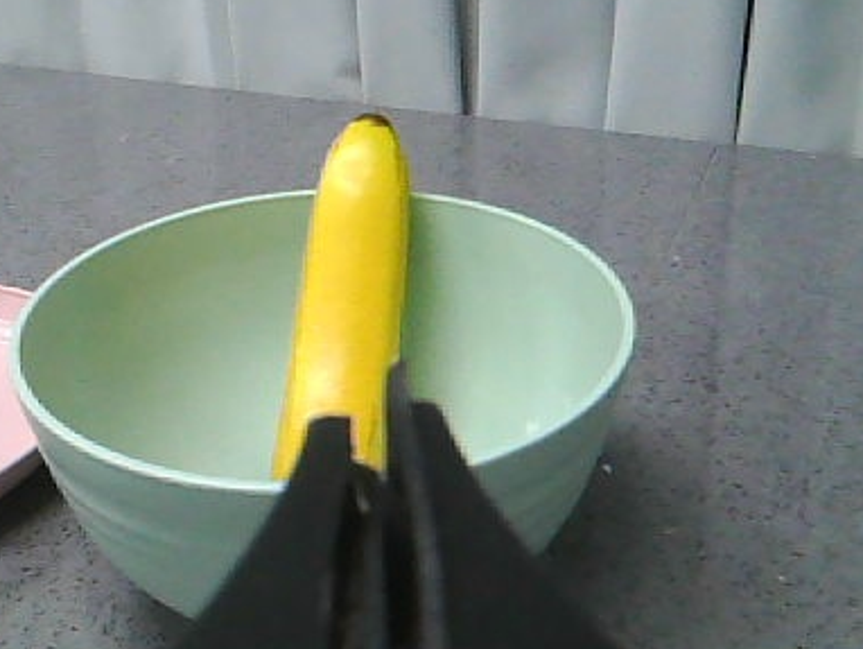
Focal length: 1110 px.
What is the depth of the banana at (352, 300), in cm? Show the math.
True span: about 3.7 cm
Opposite edges: (301, 293), (402, 307)
Apparent span = sqrt((402 - 301)^2 + (307 - 293)^2) = 102 px
Distance from the camera = focal length * true span / apparent span = 1110 * 3.7 / 102 = 40.3 cm
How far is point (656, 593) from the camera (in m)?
0.374
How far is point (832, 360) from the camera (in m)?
0.508
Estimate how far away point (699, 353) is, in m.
0.518
